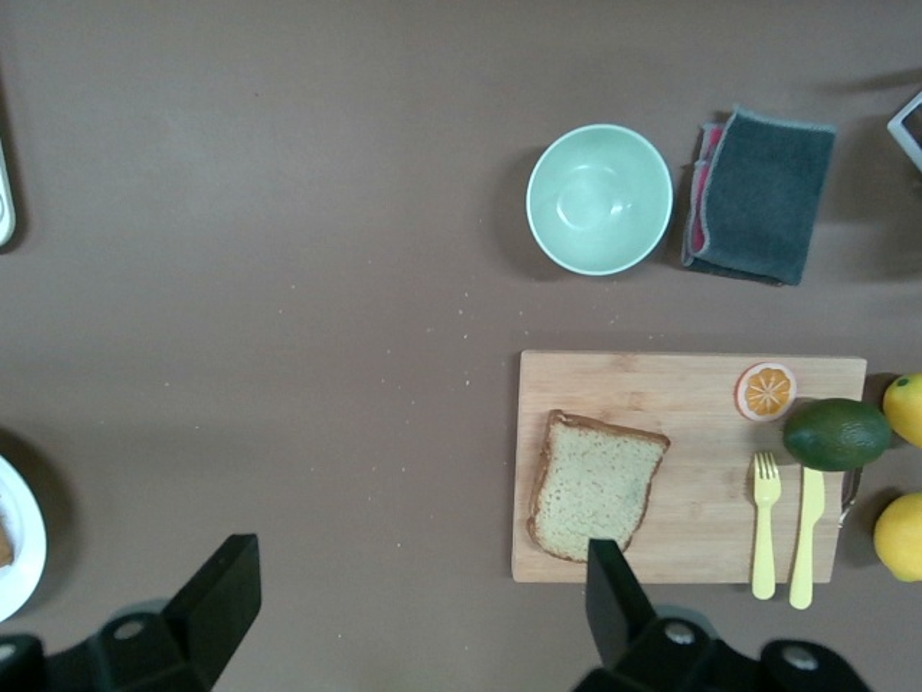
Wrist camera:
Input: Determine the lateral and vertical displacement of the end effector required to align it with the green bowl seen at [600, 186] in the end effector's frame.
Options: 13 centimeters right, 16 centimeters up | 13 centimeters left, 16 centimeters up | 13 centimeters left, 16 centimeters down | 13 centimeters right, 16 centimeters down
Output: 13 centimeters right, 16 centimeters up
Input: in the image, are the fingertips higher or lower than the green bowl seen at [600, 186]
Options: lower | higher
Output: lower
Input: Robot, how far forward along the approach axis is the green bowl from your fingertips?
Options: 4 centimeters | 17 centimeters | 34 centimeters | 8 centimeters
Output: 34 centimeters
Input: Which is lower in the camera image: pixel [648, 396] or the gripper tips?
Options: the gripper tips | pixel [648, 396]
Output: the gripper tips
